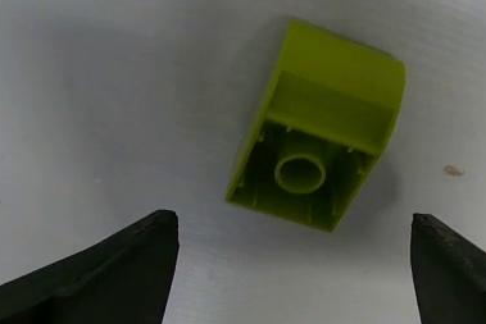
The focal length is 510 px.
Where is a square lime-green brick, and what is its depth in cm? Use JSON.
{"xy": [321, 131], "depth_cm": 12.0}
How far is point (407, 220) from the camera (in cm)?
17.1
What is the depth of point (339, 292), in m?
0.198
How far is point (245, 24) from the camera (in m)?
0.128
